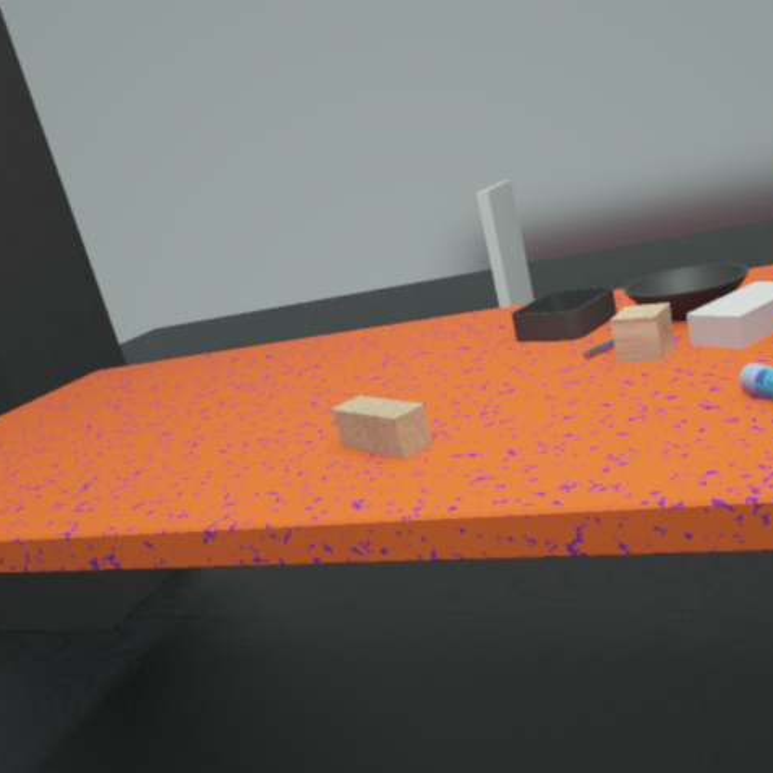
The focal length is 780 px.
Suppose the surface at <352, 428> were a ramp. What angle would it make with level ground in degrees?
90 degrees
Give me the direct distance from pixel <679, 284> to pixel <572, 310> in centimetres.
12 cm
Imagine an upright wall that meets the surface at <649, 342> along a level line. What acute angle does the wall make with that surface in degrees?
0 degrees
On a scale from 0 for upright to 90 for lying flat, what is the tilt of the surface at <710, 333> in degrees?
0 degrees
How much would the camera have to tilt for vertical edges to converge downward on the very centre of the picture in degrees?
75 degrees
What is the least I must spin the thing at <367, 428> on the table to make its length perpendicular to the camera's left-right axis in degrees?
36 degrees
